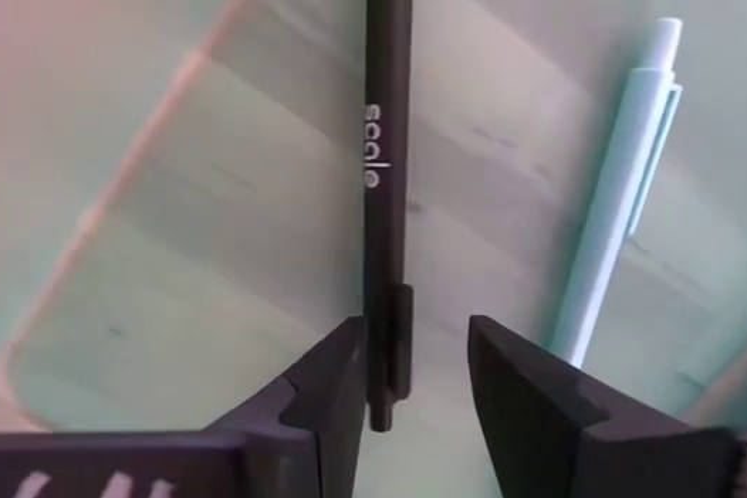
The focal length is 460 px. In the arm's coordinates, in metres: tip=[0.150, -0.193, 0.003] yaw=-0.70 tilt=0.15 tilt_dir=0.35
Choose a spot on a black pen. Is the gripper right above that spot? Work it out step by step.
Black pen: at (388, 51)
Going straight down, the gripper lands at: (417, 319)
Offset right in the picture ≈ -0.008 m
Offset up in the picture ≈ 0.064 m
Picture right, in the arm's axes = (cos(yaw), sin(yaw)) = (cos(-0.70), sin(-0.70)) = (0.765, -0.644)
Picture up, in the arm's axes = (-sin(yaw), cos(yaw)) = (0.644, 0.765)
Move = offset right * picture right + offset up * picture up = -0.008 * (0.765, -0.644) + 0.064 * (0.644, 0.765) = (0.035, 0.054) m
New position = tip + move = (0.150, -0.193) + (0.035, 0.054) = (0.185, -0.139) m
Distance to move = sqrt(0.035^2 + 0.054^2) = 0.064 m
Lined up (within 0.02 m)? 0.064 >= 0.02, so no
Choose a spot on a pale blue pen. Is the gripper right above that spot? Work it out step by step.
Pale blue pen: at (649, 101)
Going straight down, the gripper lands at: (417, 319)
Offset right in the picture ≈ 0.054 m
Offset up in the picture ≈ 0.054 m
Picture right, in the arm's axes = (cos(yaw), sin(yaw)) = (cos(-0.70), sin(-0.70)) = (0.765, -0.644)
Picture up, in the arm's axes = (-sin(yaw), cos(yaw)) = (0.644, 0.765)
Move = offset right * picture right + offset up * picture up = 0.054 * (0.765, -0.644) + 0.054 * (0.644, 0.765) = (0.076, 0.007) m
New position = tip + move = (0.150, -0.193) + (0.076, 0.007) = (0.226, -0.186) m
Distance to move = sqrt(0.076^2 + 0.007^2) = 0.076 m
Lined up (within 0.02 m)? 0.076 >= 0.02, so no
